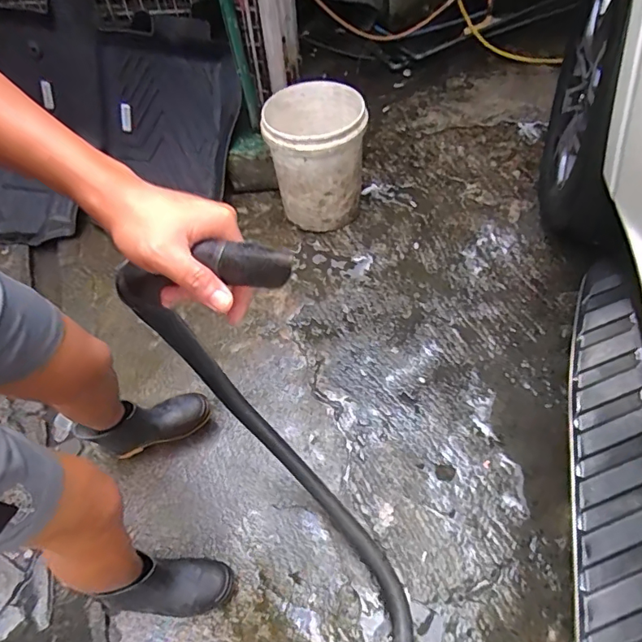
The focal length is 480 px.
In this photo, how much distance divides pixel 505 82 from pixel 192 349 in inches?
72.41

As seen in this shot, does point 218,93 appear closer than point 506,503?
No

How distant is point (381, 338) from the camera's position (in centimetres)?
135.2

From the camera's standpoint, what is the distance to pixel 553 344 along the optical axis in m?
1.312

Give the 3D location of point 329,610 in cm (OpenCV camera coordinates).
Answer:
(1.7, 59.3, 99.2)

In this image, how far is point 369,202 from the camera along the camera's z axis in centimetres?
168.3

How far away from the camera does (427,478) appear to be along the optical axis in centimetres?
111.9

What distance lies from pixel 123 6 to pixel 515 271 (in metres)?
1.494

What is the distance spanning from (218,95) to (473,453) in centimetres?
137.1

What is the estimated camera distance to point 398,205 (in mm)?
1672

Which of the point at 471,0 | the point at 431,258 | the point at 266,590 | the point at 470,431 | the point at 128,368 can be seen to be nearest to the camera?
the point at 266,590

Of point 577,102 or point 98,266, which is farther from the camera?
point 98,266

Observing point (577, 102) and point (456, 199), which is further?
point (456, 199)

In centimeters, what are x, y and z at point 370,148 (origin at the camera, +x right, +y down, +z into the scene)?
(18.8, -65.0, 182.2)

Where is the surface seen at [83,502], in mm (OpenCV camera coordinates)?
(-311, 238, 634)

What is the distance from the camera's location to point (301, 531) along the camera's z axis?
1083mm

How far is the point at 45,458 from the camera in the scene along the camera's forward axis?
583 mm

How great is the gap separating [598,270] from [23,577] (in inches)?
57.45

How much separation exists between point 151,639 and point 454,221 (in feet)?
4.605

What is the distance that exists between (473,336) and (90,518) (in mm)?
1033

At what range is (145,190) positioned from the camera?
0.362 m

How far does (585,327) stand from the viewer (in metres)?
0.959

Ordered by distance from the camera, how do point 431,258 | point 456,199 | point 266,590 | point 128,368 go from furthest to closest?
point 456,199 > point 431,258 > point 128,368 > point 266,590
